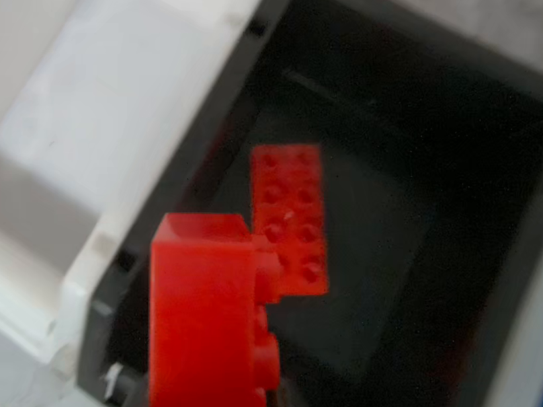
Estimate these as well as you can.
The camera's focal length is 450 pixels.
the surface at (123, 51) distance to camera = 0.229 meters
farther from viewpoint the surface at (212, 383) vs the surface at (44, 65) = The surface at (44, 65)
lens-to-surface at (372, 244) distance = 0.225 meters
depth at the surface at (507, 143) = 0.192 meters
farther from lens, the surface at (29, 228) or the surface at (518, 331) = The surface at (29, 228)
